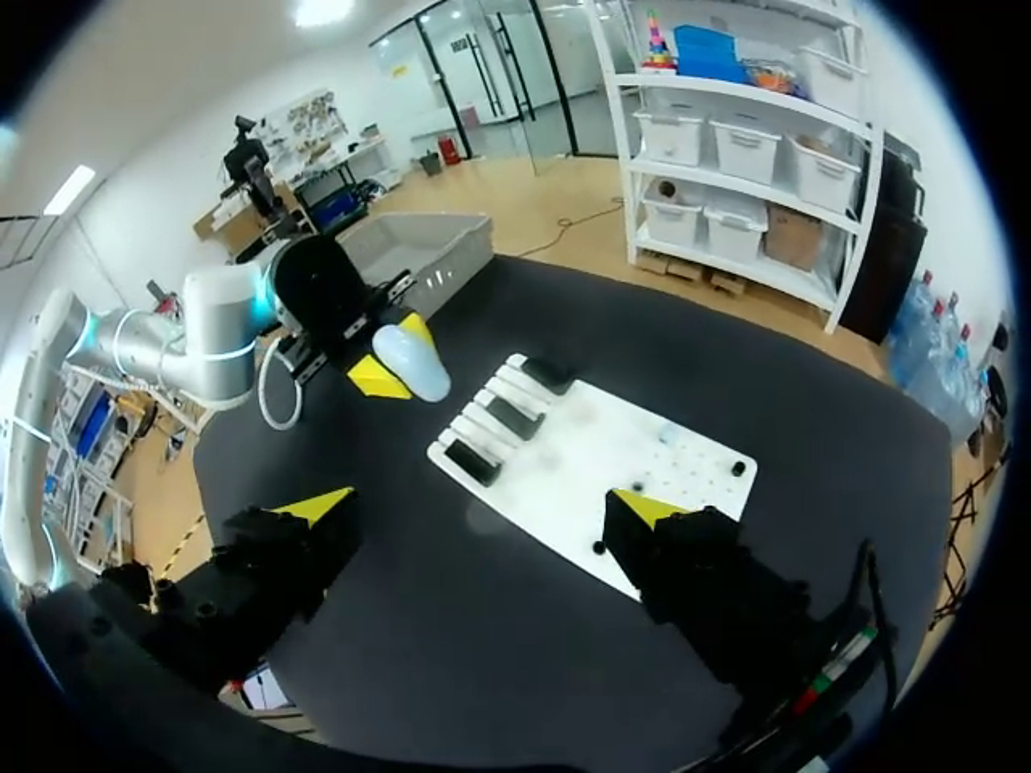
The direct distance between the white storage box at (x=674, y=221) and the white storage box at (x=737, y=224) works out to 326 millimetres.
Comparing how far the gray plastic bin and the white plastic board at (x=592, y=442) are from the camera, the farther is the gray plastic bin.
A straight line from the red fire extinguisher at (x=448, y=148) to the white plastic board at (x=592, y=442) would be 4626 millimetres long.
